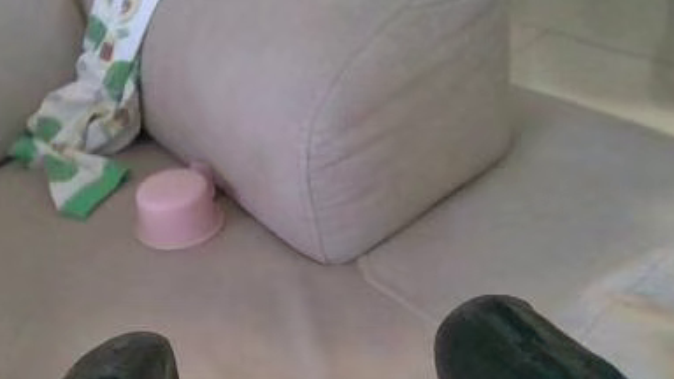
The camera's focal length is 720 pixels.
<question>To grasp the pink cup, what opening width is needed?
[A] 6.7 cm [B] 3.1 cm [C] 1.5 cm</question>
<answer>A</answer>
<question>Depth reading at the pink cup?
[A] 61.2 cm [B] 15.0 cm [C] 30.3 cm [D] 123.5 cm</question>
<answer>A</answer>
